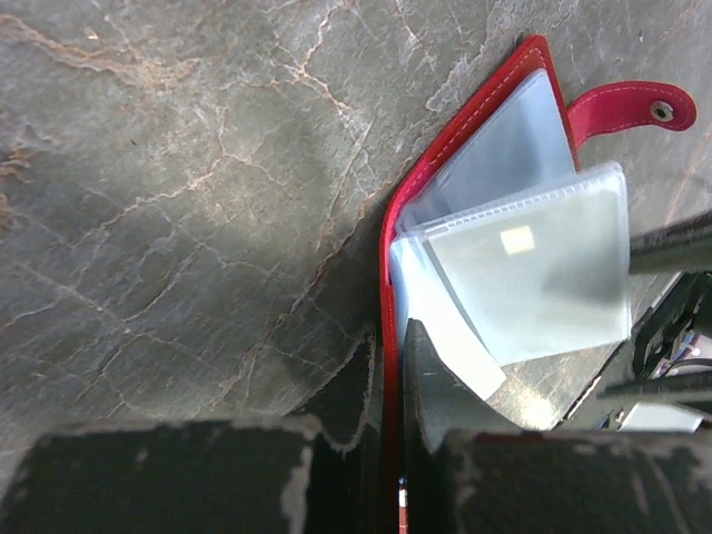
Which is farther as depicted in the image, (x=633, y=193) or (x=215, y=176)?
(x=633, y=193)

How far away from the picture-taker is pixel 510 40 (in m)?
0.146

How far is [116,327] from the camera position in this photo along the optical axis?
0.104 metres

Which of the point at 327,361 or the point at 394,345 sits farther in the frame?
the point at 327,361

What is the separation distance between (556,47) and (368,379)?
138 mm

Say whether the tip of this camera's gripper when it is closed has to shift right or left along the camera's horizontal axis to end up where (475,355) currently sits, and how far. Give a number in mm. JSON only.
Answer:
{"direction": "right", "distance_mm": 32}

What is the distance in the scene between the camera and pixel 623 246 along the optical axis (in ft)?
0.445

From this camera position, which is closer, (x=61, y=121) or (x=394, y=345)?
(x=61, y=121)

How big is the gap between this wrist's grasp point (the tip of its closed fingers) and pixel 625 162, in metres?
0.165

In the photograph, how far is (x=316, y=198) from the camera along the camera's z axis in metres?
0.123

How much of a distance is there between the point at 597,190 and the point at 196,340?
110 mm

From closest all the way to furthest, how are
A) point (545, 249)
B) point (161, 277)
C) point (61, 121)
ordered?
point (61, 121), point (161, 277), point (545, 249)

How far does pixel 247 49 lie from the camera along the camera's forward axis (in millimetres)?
100

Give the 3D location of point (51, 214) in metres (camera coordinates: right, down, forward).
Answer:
(-0.053, -0.009, 0.090)

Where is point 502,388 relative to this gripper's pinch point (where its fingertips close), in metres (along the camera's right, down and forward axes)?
(0.060, 0.041, 0.082)

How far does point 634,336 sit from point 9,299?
1.255 feet

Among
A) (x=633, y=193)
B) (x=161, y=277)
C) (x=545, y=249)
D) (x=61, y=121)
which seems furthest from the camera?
(x=633, y=193)

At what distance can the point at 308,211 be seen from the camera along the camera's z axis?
12.3 cm

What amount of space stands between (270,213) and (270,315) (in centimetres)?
2.8

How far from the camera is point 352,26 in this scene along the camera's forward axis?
0.112 metres

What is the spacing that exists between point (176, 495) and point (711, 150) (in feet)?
1.307

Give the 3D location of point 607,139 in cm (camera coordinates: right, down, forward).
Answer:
(11.6, -5.9, 21.1)

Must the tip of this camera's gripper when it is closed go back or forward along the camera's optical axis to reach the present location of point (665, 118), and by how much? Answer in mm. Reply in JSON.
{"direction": "forward", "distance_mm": 47}

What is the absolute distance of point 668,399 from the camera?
0.450ft

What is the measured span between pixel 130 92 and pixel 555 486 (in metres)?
0.092

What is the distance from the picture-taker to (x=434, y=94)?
0.443 feet

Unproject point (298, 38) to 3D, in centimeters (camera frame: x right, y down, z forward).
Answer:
(-1.2, -4.9, 10.5)
